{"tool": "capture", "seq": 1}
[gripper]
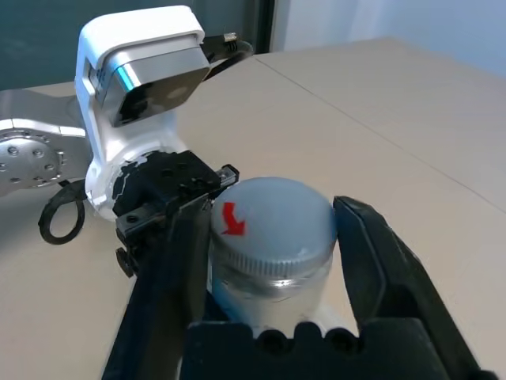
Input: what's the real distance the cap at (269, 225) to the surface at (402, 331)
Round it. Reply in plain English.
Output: As the crow flies, the cap at (269, 225) to the surface at (402, 331) is 6 cm.
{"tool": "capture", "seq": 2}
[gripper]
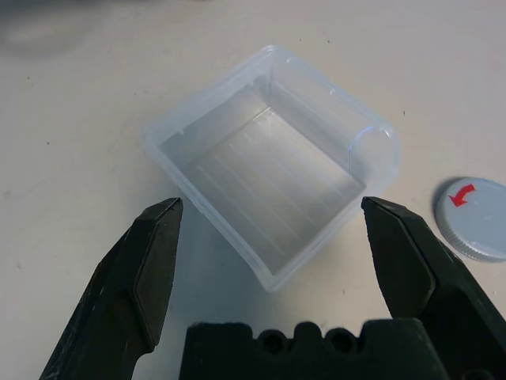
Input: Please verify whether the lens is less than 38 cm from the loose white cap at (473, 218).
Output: Yes
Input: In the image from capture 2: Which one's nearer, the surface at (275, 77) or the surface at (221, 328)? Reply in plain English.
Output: From the camera's viewpoint, the closer of the surface at (275, 77) and the surface at (221, 328) is the surface at (221, 328).
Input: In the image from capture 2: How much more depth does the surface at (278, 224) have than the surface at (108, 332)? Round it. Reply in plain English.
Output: Compared with the surface at (108, 332), the surface at (278, 224) is farther from the lens by 12 cm.
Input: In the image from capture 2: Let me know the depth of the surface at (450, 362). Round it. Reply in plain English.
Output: The z-distance from the camera to the surface at (450, 362) is 7 cm.
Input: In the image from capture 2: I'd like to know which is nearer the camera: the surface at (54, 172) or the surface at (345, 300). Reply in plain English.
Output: The surface at (54, 172) and the surface at (345, 300) differ in depth, and the closer of them is the surface at (345, 300).
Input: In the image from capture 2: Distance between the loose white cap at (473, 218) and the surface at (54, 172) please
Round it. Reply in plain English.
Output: A string stretched from the loose white cap at (473, 218) to the surface at (54, 172) would measure 27 cm.
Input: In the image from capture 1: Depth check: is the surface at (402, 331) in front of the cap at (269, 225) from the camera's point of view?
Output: Yes
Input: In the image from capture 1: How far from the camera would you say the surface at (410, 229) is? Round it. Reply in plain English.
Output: Measured from the camera, the surface at (410, 229) is 40 cm away.
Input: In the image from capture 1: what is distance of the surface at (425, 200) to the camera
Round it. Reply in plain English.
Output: Seen from the camera, the surface at (425, 200) lies at a depth of 45 cm.
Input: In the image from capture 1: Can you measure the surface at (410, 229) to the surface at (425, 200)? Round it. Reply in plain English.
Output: The real-world distance between the surface at (410, 229) and the surface at (425, 200) is approximately 8 cm.
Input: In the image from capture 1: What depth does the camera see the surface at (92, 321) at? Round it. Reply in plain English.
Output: The surface at (92, 321) has a depth from the camera of 29 cm.
